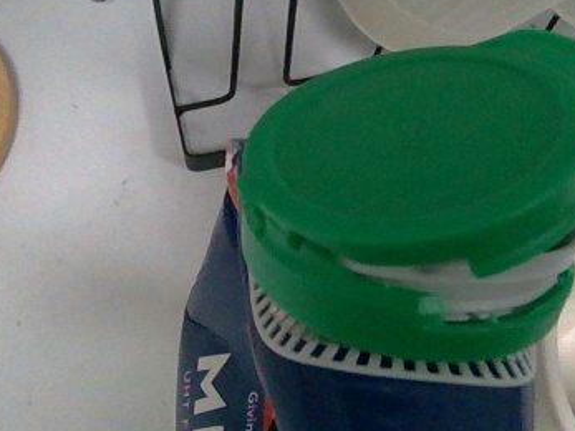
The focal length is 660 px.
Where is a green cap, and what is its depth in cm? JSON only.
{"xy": [451, 151], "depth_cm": 6.5}
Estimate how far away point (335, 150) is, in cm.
6.8
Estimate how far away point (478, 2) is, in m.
0.184
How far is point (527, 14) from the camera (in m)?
0.190
